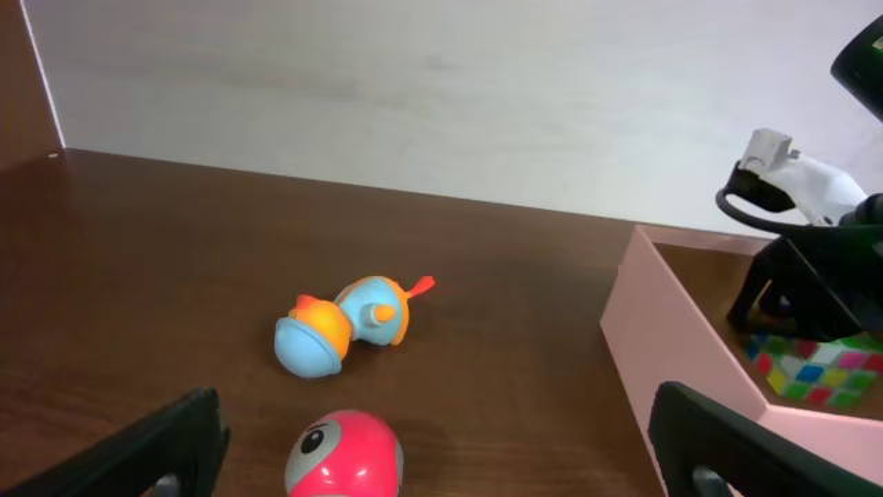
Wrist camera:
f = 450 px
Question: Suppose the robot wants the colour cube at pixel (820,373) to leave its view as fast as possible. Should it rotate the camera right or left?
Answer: left

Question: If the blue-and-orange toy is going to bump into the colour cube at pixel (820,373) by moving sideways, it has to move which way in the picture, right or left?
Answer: right

